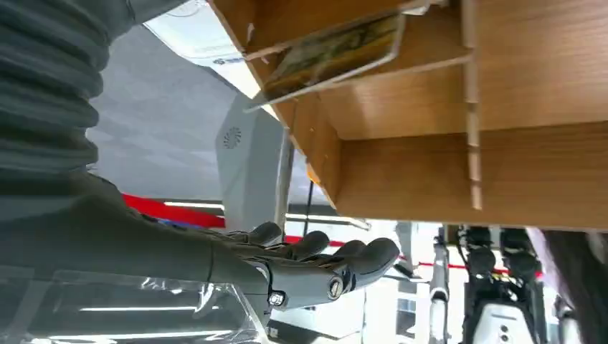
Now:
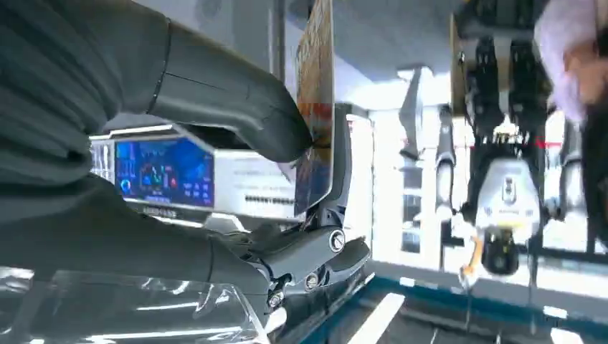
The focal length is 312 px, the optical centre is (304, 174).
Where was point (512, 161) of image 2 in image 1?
[506, 306]
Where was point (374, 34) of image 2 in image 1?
hidden
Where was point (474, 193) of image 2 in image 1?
[469, 333]
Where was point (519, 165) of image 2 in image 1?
[514, 310]
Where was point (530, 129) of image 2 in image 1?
[523, 275]
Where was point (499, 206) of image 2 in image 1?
out of view
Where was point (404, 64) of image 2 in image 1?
hidden
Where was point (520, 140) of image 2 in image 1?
[514, 281]
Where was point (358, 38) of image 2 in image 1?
hidden
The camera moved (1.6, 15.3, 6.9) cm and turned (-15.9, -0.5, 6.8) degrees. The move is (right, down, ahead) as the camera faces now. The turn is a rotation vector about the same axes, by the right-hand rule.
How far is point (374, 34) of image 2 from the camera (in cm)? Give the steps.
In image 1: hidden, so can't triangulate
Depth ≈ 246.4 cm
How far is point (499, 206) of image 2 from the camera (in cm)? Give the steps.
In image 1: out of view, so can't triangulate
Depth ≈ 150.0 cm
